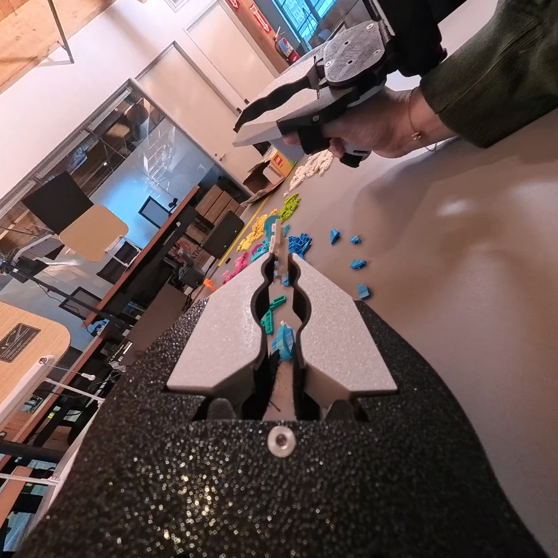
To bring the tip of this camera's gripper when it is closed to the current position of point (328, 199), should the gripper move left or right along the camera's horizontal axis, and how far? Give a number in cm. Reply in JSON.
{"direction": "right", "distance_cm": 7.3}

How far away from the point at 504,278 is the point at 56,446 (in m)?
3.116

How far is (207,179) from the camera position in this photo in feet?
13.060

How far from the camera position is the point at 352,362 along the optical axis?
0.071 m

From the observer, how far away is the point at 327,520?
4.0 centimetres

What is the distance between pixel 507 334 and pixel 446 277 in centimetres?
4.6

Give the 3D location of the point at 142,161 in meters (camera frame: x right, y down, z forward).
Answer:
(-2.038, -1.760, 3.504)

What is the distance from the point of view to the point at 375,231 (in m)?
0.223

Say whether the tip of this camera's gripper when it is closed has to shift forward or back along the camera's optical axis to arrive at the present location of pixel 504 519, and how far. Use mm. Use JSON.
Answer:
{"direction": "back", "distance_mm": 109}

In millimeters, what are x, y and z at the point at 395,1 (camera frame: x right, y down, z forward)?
(79, -187, 158)

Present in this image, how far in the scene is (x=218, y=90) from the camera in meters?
3.851

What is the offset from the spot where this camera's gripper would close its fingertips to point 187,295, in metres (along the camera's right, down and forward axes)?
(-0.258, 0.062, 0.504)

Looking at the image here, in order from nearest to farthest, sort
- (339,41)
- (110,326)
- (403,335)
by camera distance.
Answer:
1. (403,335)
2. (339,41)
3. (110,326)

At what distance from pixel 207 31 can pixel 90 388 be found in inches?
207.24

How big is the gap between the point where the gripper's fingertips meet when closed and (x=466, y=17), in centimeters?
53.5

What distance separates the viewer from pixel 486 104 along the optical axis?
6.67 inches

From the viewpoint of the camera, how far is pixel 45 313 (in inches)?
119.69

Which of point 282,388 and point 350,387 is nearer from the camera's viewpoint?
point 350,387

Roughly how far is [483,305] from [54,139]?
445.6 centimetres

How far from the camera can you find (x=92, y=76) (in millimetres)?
3098

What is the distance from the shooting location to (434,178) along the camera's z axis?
208mm

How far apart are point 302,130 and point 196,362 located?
0.753 ft

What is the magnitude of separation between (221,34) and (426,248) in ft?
18.373

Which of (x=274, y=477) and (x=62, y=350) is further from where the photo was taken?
(x=62, y=350)

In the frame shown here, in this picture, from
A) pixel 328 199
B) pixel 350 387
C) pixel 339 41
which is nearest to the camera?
pixel 350 387

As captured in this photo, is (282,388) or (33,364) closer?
(282,388)

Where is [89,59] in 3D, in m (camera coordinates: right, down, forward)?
(-2.484, -2.881, 3.076)
